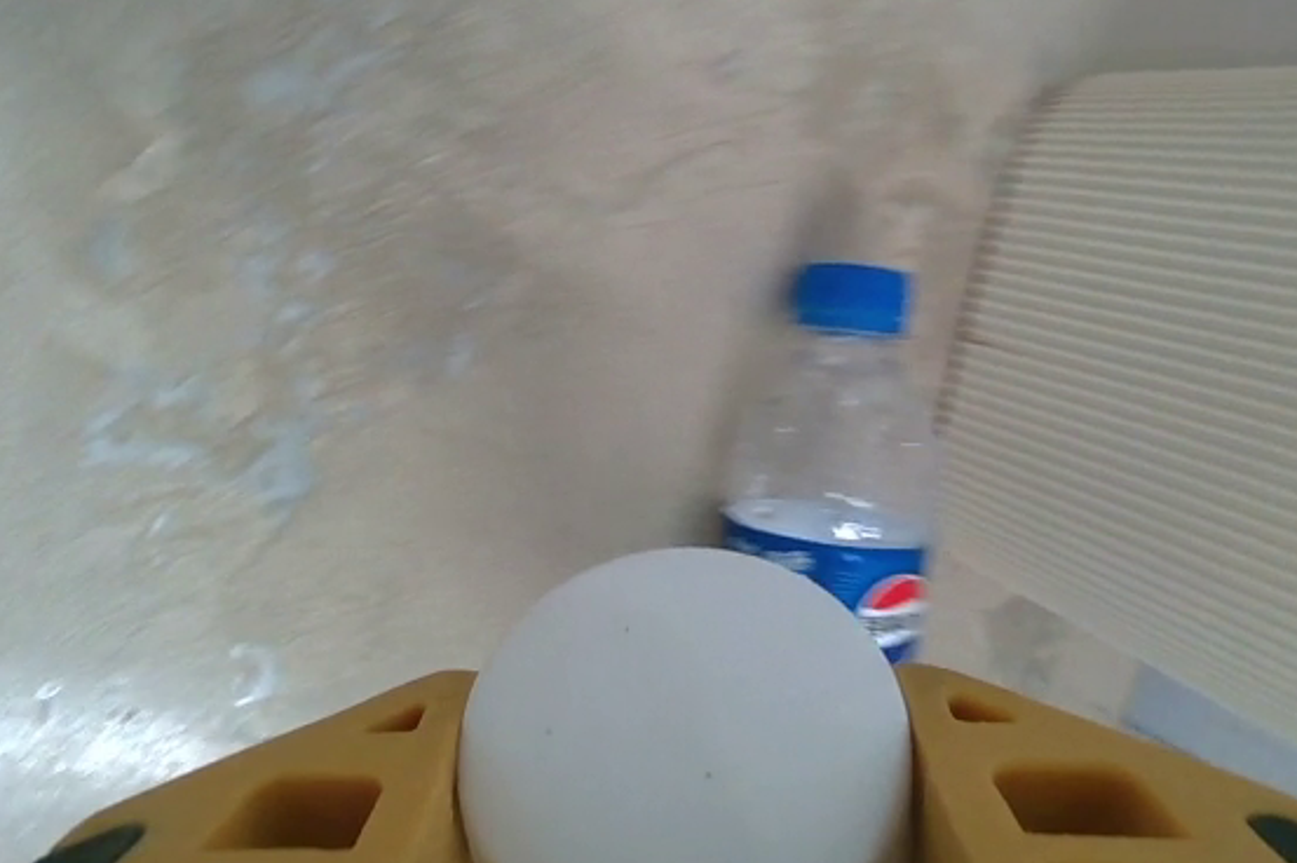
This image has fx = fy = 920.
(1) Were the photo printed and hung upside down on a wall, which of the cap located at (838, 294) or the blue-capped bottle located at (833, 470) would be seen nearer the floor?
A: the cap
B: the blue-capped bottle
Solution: A: the cap
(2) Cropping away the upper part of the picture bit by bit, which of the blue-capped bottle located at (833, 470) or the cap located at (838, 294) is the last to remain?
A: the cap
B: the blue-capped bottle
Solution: B: the blue-capped bottle
